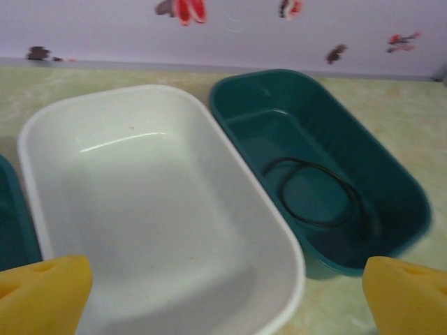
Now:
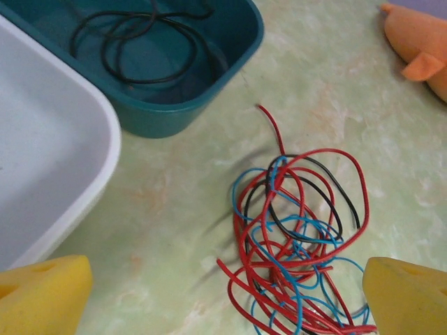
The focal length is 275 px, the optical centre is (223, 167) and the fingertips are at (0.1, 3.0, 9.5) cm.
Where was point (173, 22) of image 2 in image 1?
[337, 177]
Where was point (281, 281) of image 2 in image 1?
out of view
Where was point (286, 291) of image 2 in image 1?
out of view
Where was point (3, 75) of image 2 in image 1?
[214, 187]
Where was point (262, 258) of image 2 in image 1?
out of view
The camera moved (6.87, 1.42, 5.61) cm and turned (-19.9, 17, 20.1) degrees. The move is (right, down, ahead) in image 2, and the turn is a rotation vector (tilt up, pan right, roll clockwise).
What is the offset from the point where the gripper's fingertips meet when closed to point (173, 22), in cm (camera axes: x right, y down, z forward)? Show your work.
In image 1: (337, 177)
Lens distortion: small
With the camera's turn undone = (337, 177) rotated by (19.9, -17, -20.1) degrees = (235, 56)
Shift in x = 235 - 173 = 62 px
Pixels from centre = 235 - 223 = 12 px
Depth = (focal length * move right - pixels from centre * move ahead) / shift = (275 * 6.87 - 12 * 5.61) / 62 = (1889.25 - 67.32) / 62 = 1821.93 / 62 = 29.4 cm
Right of the camera = (x - centre x) * depth / focal length = (173 - 223) * 29.4 / 275 = -5.3 cm
Down from the camera = (y - centre y) * depth / focal length = (22 - 167) * 29.4 / 275 = -15.5 cm
Offset = (right, down, depth) - fingertips = (-5.3, -15.5, 29.4) - (0.1, 3.0, 9.5) = (-5.4, -18.5, 19.9) cm
If I closed now, would that point be between the fingertips? no
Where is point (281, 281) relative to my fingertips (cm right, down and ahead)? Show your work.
In image 1: out of view, so can't triangulate
Depth by eye: about 21.3 cm
Right of the camera = (x - centre x) * depth / focal length = (281 - 223) * 21.3 / 275 = 4.5 cm
Down from the camera = (y - centre y) * depth / focal length = (281 - 167) * 21.3 / 275 = 8.8 cm
Offset = (right, down, depth) - fingertips = (4.5, 8.8, 21.3) - (0.1, 3.0, 9.5) = (4.4, 5.8, 11.8) cm
If I closed now, would that point be between the fingertips? no
